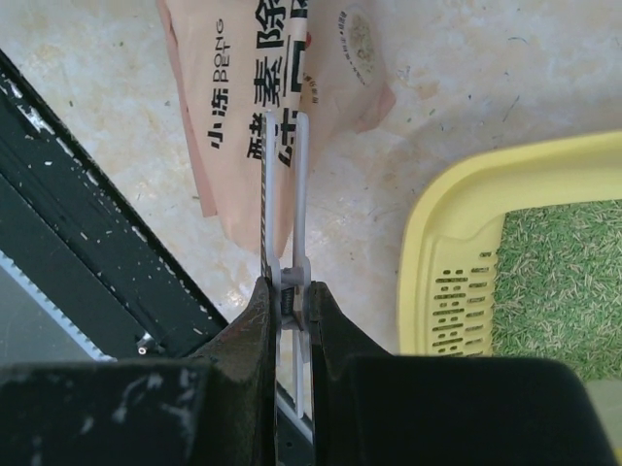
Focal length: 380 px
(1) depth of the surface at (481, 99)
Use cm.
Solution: about 32.9 centimeters
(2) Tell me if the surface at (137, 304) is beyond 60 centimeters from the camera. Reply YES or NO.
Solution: NO
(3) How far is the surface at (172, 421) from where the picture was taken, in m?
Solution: about 0.030 meters
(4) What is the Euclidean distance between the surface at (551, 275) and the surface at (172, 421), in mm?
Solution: about 399 millimeters
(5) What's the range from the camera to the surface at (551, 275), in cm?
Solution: about 35.2 centimeters
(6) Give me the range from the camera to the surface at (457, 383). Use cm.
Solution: about 3.3 centimeters
